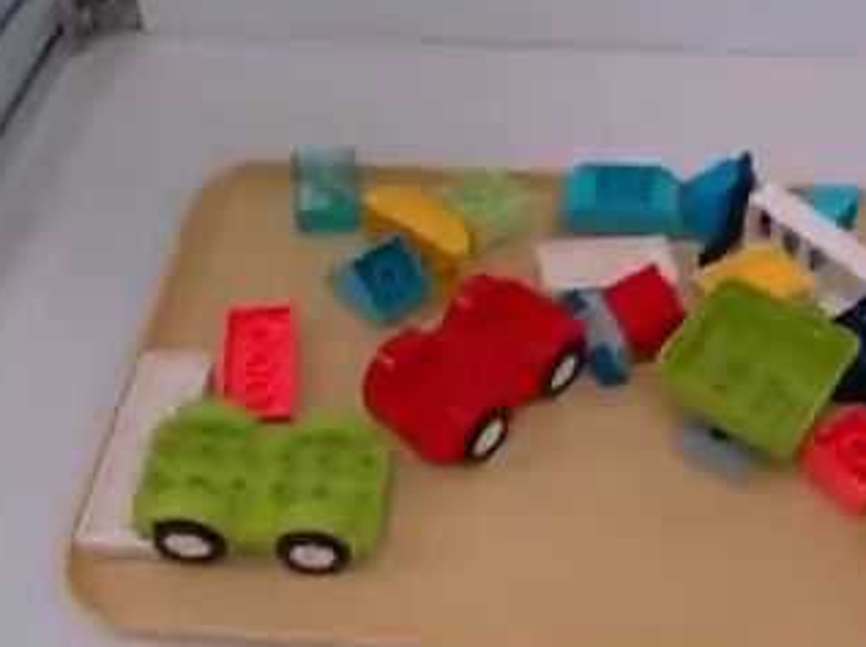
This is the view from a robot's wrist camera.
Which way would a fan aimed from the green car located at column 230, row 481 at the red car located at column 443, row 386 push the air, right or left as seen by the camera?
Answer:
Right
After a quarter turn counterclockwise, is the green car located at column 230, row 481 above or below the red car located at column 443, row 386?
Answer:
Below
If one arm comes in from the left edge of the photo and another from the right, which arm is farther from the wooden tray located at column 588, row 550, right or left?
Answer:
Left
